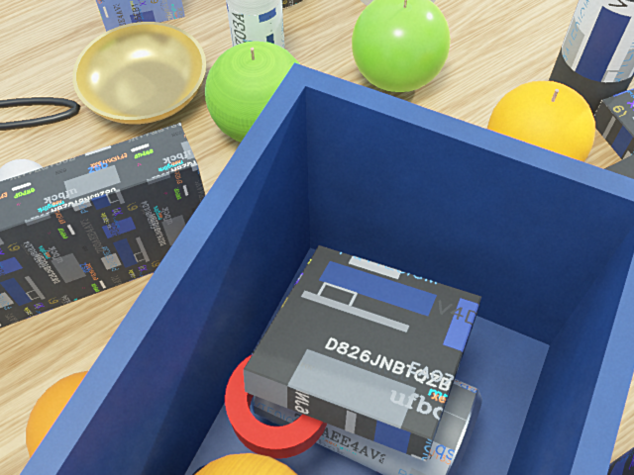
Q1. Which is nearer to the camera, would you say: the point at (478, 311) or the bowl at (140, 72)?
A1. That's the point at (478, 311).

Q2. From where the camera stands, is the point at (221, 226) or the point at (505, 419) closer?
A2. It's the point at (221, 226).

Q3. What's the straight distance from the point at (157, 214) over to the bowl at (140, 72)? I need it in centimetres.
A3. Around 19.8cm, point to point.

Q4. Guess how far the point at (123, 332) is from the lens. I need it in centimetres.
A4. Somewhere near 30.1cm.

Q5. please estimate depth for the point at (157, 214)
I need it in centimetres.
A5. It's about 45.4cm away.

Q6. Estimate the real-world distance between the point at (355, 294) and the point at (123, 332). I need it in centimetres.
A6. That's roughly 13.3cm.

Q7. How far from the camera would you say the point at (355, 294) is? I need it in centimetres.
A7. The point at (355, 294) sits about 38.7cm away.

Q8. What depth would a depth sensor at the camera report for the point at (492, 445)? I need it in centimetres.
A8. Looks like 44.2cm.

